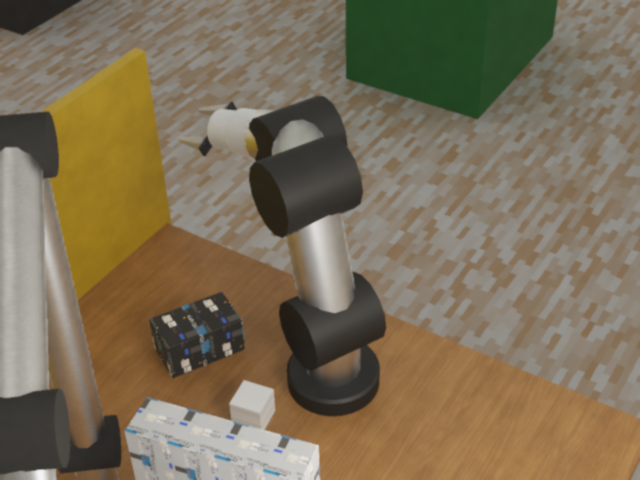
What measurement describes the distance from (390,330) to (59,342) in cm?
62.6

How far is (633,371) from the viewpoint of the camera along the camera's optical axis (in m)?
2.479

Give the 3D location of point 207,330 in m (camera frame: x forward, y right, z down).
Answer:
(1.515, -0.166, 0.134)

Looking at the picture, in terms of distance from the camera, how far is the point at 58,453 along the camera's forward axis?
798 millimetres

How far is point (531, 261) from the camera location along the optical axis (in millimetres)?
2793

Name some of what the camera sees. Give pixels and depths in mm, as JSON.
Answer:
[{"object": "block", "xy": [253, 405], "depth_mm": 1426}]

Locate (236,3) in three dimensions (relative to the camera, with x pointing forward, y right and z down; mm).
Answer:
(3979, -324, -918)

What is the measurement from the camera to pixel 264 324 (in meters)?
1.613

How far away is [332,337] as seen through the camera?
1378mm

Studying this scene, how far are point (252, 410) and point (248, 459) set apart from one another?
1.235 feet

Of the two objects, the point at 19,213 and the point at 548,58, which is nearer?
the point at 19,213

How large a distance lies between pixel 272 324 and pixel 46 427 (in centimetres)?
83.1

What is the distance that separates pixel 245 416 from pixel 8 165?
61.0cm

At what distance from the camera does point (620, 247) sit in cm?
282.8

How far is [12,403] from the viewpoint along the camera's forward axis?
804 millimetres

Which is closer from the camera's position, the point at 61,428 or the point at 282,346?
the point at 61,428

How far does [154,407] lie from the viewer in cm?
109.9

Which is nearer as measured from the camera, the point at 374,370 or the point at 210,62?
the point at 374,370
